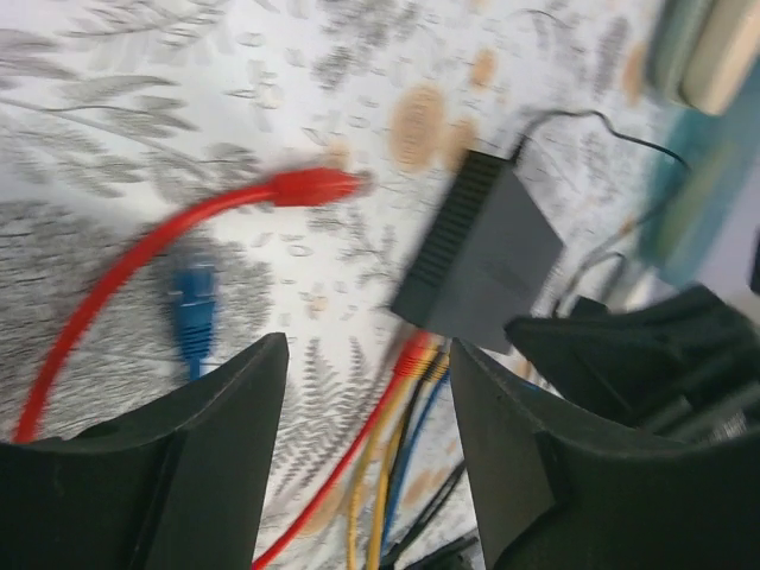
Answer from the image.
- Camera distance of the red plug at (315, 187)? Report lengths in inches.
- 6.6 inches
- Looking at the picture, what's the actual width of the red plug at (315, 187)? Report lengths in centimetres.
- 1.3 centimetres
